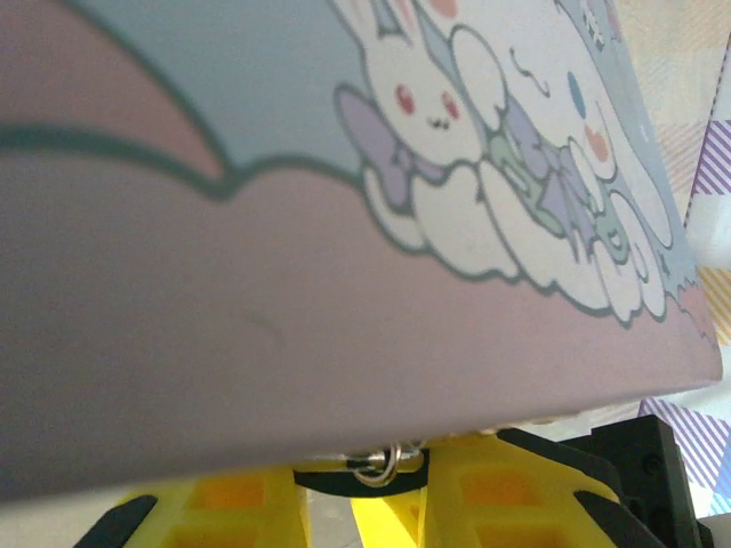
- camera depth of the point at <635, 51> (cm): 33
- camera depth of the point at <687, 501> (cm): 13
- camera depth of the point at <729, 136> (cm): 53
- camera depth of the point at <666, 152> (cm): 41
